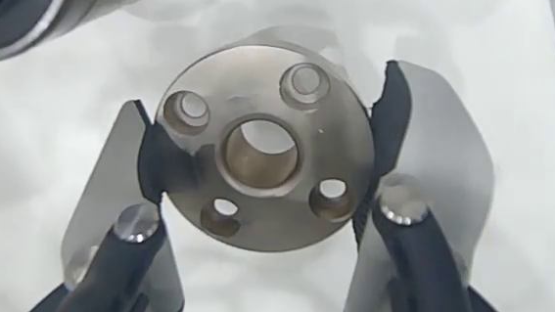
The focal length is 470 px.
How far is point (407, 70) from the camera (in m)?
0.108
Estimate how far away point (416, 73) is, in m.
0.107
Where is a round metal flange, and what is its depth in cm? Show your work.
Location: (270, 98)
Edge pixels: (193, 158), (370, 129)
Span in pixels = √((370 - 193)² + (158 - 129)²) = 179 px
True span ≈ 4.3 cm
Distance from the camera = focal length × true span / span in pixels = 470 × 4.3 / 179 = 11.3 cm
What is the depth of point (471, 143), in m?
0.094
